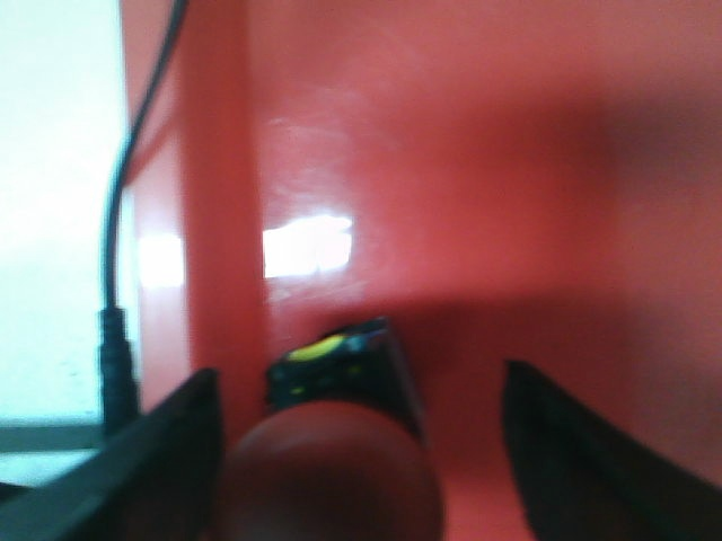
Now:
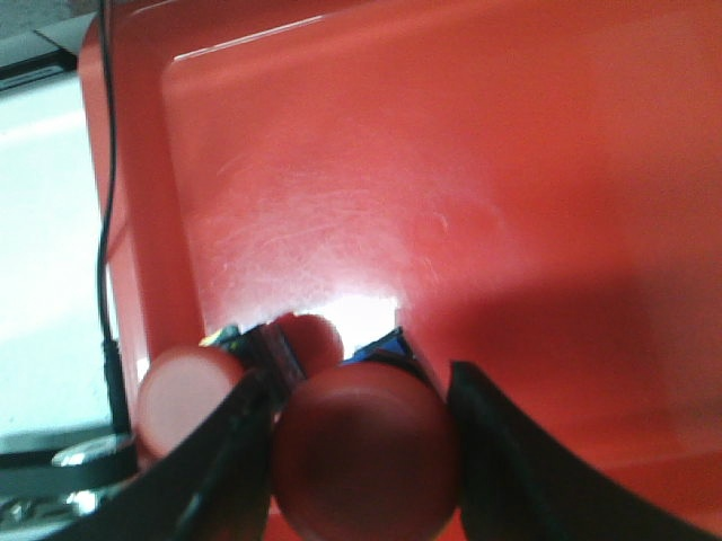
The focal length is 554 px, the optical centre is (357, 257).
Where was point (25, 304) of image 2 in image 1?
out of view
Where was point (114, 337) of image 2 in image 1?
[120, 305]
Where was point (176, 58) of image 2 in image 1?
out of view
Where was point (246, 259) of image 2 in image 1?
[349, 208]
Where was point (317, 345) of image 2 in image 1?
[445, 360]
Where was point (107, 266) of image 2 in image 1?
[128, 191]
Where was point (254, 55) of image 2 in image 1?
out of view
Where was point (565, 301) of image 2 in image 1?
out of view
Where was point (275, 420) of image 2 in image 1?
on the gripper
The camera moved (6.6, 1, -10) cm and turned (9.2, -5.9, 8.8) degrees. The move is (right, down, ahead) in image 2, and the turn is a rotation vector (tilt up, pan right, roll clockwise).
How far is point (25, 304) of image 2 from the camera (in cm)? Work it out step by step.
Match in image 1: out of view, so can't triangulate
Depth by eye ≈ 28.1 cm
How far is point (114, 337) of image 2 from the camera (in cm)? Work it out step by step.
Match in image 1: (120, 305)
Lens distortion: small
Without the rotation = (120, 305) rotated by (-9.2, 5.9, -8.8) degrees = (195, 425)
Parallax in y = 425 - 337 = 88 px
Pixels from centre = 425 - 257 = 168 px
Depth = (focal length × move down - pixels from centre × move ahead) / parallax = (554 × 1 - 168 × (-10)) / 88 = (554 - (-1680)) / 88 = 2234 / 88 = 25.4 cm
